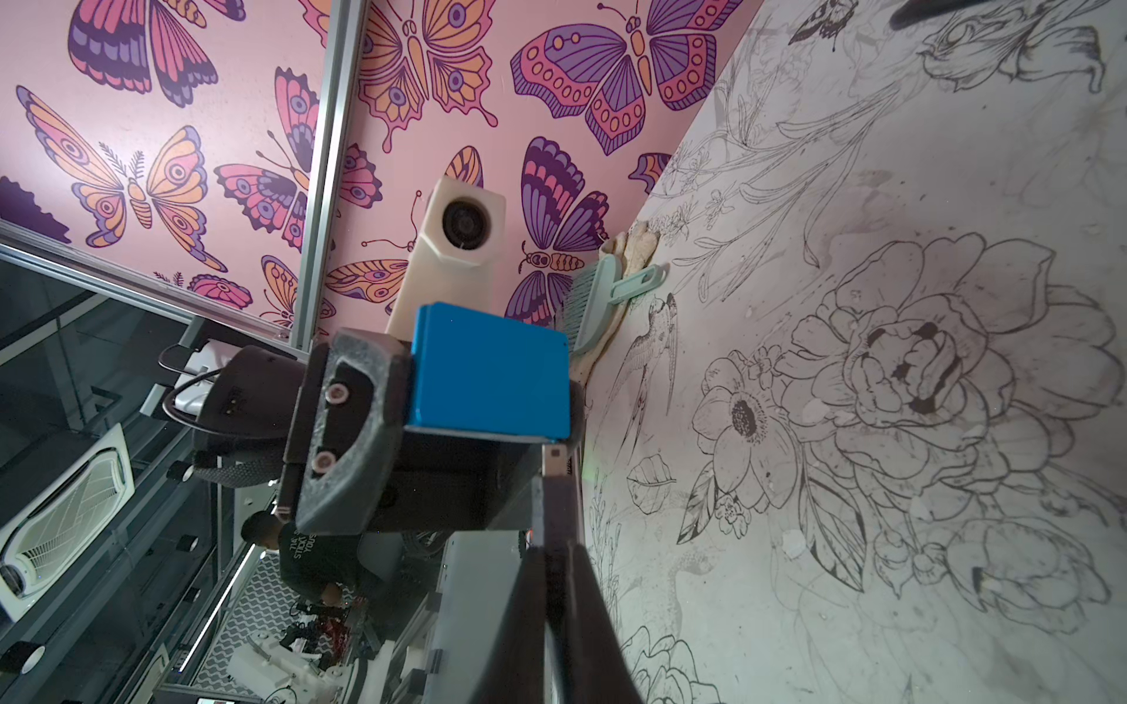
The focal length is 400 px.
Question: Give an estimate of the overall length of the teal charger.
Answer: 39 mm

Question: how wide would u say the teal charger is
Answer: 28 mm

